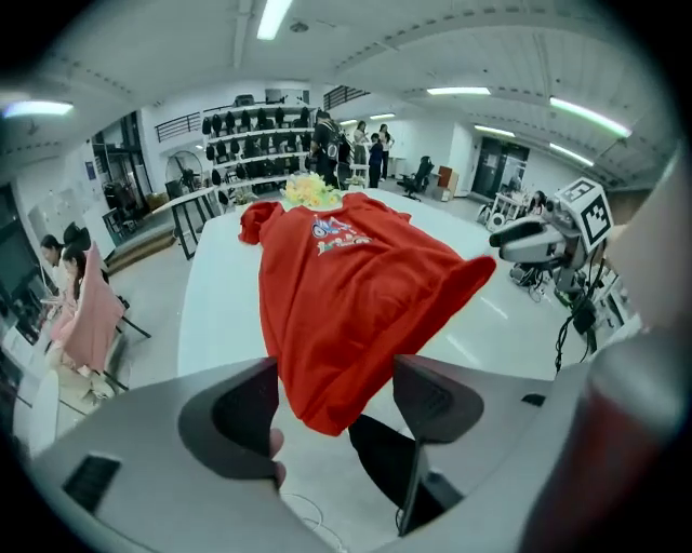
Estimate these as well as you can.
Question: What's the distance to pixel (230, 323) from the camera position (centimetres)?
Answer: I'd say 18.3 cm.

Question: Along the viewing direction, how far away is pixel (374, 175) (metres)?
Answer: Looks like 3.810 m.

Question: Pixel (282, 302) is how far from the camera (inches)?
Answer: I'd estimate 8.1 in.

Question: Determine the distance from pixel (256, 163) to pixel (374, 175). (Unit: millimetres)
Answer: Roughly 2872 mm.

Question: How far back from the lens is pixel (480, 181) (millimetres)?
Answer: Its depth is about 4510 mm.

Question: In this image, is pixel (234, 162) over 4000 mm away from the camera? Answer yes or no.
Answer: No.

